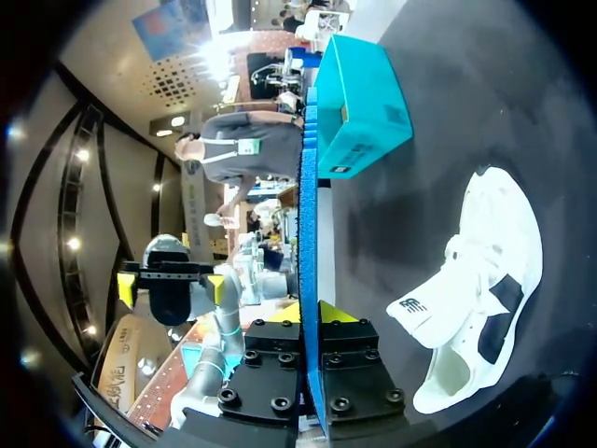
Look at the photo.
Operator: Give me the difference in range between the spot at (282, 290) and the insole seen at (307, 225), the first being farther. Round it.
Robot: 188 centimeters
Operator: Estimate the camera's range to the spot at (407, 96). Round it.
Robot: 30 centimeters
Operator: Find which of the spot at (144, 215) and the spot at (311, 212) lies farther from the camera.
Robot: the spot at (144, 215)
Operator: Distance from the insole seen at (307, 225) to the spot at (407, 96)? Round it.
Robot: 41 centimeters
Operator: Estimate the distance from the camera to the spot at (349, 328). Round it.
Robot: 8 centimeters
